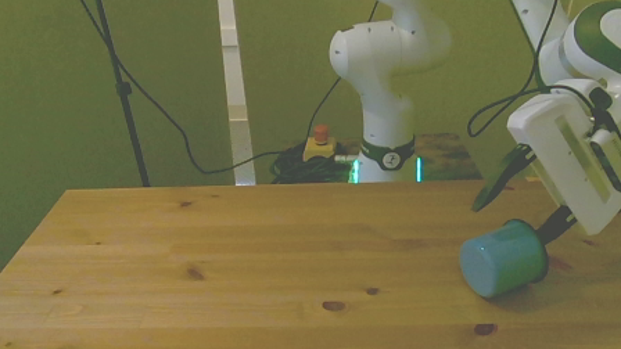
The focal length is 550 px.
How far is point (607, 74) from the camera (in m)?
0.681
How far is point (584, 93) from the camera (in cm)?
64.4
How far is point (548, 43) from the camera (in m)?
0.797
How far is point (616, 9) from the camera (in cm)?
66.5
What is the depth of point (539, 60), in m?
0.802
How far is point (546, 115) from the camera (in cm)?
65.3
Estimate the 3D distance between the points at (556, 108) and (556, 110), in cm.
0.2
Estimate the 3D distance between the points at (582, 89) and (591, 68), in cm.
6.8
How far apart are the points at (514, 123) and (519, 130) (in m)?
0.010
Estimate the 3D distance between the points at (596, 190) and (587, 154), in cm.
4.9
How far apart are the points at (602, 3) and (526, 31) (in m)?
0.145
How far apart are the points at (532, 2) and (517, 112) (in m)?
0.239
